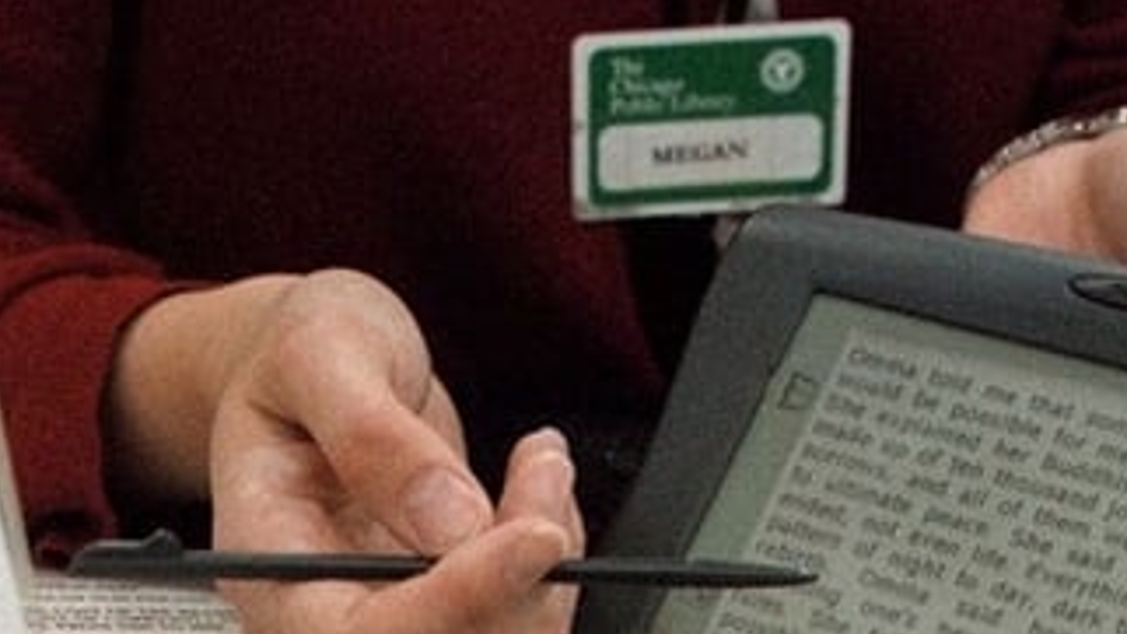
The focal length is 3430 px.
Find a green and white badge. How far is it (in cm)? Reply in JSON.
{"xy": [708, 120], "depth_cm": 98.6}
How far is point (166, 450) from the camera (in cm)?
91.4
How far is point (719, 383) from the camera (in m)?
0.756
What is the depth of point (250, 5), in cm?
99.0
